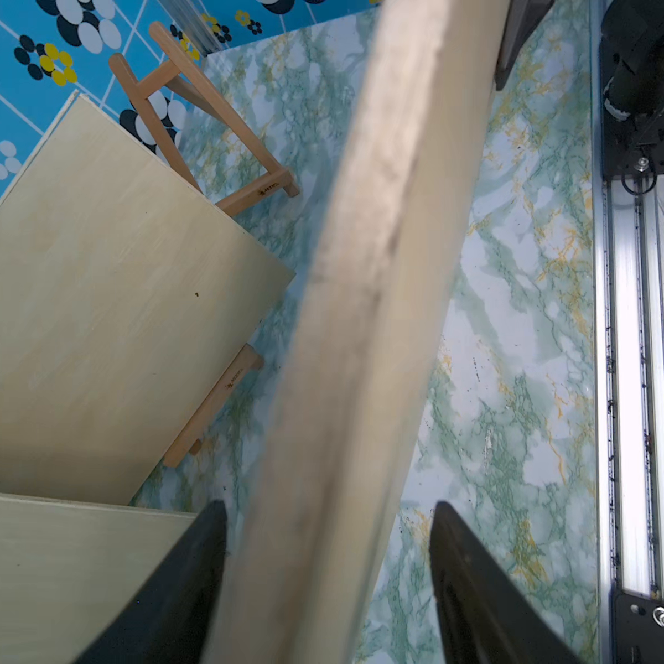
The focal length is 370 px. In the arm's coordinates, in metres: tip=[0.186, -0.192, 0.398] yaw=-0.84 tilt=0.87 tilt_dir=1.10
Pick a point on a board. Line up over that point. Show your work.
Board: at (109, 291)
Spot straight below the gripper: (320, 522)
Gap right in the picture: about -0.340 m
Gap up in the picture: about 0.175 m
Picture right, in the arm's axes = (cos(yaw), sin(yaw)) = (cos(-0.84), sin(-0.84)) = (0.667, -0.745)
Picture up, in the arm's axes = (-sin(yaw), cos(yaw)) = (0.745, 0.667)
Move = gap right * picture right + gap up * picture up = -0.340 * (0.667, -0.745) + 0.175 * (0.745, 0.667) = (-0.096, 0.370) m
New position = tip + move = (0.186, -0.192) + (-0.096, 0.370) = (0.090, 0.178) m
Distance to move = sqrt((-0.096)^2 + 0.370^2) = 0.382 m
Already lined up (within 0.02 m)? 0.382 >= 0.02, so no
